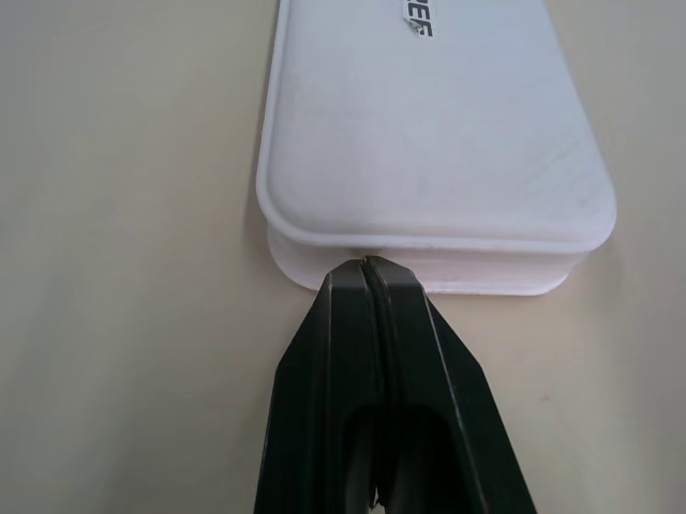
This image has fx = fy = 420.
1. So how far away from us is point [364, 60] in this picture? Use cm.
11.2
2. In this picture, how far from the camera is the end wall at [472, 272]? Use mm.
105
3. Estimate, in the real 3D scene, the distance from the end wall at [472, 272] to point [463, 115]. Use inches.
1.6
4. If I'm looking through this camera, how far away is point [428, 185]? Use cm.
9.7
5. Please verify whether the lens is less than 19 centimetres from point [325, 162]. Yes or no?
Yes.
